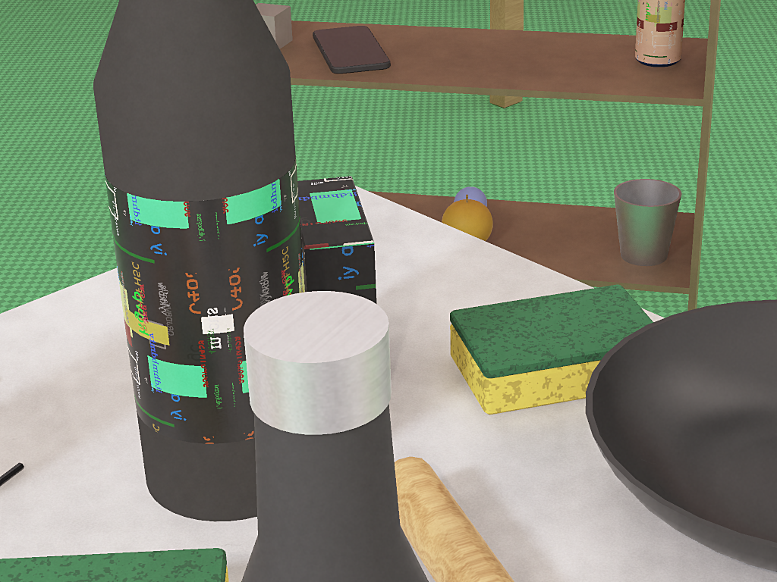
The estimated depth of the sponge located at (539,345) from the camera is 0.694 metres.
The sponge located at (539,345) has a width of 0.082 metres.
